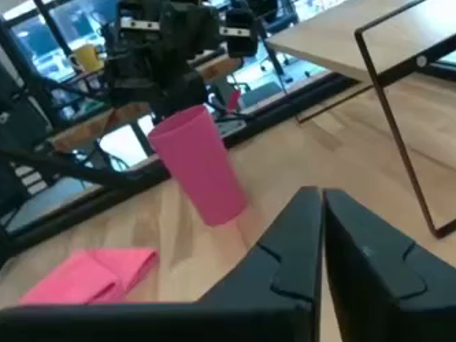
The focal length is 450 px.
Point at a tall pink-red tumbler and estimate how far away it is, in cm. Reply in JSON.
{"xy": [185, 137], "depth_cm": 48.9}
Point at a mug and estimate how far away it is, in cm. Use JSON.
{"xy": [85, 58], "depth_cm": 199.9}
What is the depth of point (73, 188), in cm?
82.6
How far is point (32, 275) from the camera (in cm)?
62.4
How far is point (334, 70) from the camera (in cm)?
39.2
